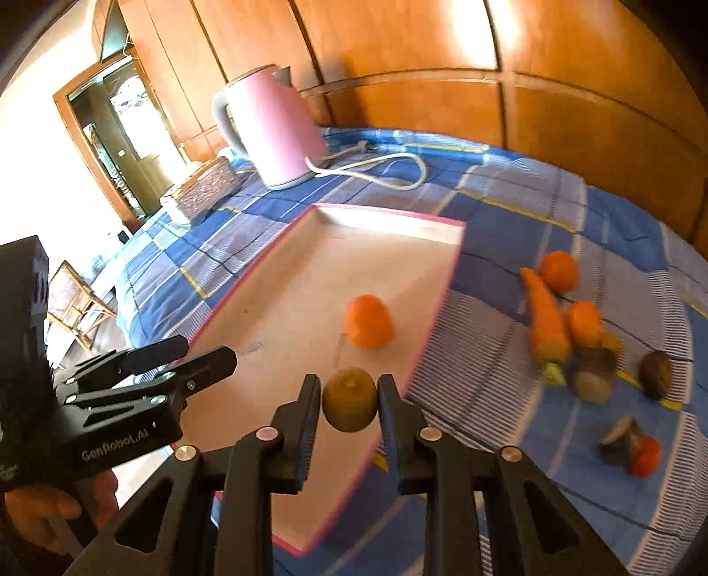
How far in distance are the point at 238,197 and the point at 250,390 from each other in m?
0.46

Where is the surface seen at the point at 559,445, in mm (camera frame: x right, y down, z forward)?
(144, 93, 126)

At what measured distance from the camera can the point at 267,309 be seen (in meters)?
0.27

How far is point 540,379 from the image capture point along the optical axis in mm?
162

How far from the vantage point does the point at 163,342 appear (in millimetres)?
173

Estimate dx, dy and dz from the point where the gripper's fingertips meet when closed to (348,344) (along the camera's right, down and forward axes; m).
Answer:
(-0.001, -0.008, 0.090)

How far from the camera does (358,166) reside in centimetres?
44.1

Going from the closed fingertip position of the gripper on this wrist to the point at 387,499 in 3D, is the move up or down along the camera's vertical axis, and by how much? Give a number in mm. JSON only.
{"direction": "down", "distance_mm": 83}

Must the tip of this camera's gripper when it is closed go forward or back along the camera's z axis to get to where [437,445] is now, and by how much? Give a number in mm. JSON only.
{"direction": "back", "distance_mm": 58}

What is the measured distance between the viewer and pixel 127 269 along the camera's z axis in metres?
0.54

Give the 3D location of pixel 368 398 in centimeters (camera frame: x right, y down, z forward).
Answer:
(0.9, 3.8, 11.1)

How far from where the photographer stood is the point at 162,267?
17.30 inches

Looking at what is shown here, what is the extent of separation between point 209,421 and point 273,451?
0.568ft

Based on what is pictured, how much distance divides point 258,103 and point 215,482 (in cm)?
50.1

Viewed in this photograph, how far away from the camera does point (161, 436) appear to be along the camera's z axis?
83mm

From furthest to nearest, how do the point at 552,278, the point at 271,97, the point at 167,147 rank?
the point at 167,147 > the point at 271,97 > the point at 552,278

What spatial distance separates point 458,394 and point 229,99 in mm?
552

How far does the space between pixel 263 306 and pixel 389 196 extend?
0.23 meters

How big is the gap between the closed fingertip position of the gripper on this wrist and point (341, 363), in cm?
8.1

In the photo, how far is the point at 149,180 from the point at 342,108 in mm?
3996

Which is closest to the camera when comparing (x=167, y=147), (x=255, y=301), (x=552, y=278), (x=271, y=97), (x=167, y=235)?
(x=552, y=278)

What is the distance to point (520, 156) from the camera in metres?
0.33

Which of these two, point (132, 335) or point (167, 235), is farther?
point (167, 235)

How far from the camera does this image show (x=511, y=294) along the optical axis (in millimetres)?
213

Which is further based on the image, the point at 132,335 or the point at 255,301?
the point at 132,335

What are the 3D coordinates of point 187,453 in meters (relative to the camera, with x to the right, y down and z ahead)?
(-0.049, 0.044, 0.063)

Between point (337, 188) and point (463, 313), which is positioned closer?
point (463, 313)
